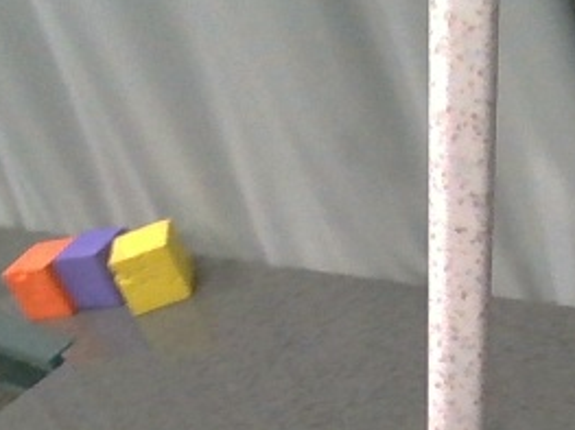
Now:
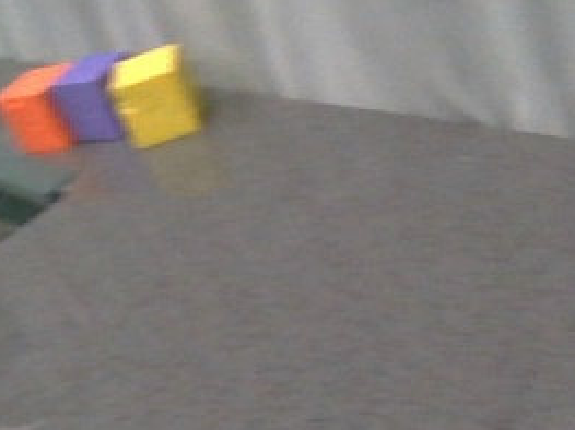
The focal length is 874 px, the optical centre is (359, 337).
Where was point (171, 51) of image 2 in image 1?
[165, 226]
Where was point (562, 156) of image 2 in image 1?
[519, 317]
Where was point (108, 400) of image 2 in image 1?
out of view
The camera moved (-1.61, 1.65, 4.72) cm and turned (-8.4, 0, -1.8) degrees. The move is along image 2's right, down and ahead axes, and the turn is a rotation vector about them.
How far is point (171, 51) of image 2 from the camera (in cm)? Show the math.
In image 1: (165, 226)
Lens distortion: small
Without the rotation = (165, 226) rotated by (8.4, 0, 1.8) degrees = (165, 86)
Shift in y = 86 − 51 = 35 px
Pixels from centre = 86 − 337 = -251 px
Depth = (focal length × move down − pixels from centre × move ahead) ÷ shift = (874 × 1.65 − (-251) × 4.72) ÷ 35 = (1442.1 − (-1184.72)) ÷ 35 = 2626.82 ÷ 35 = 75.1 cm
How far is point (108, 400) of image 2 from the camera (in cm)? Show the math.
In image 1: out of view, so can't triangulate
Depth by eye ≈ 50.3 cm
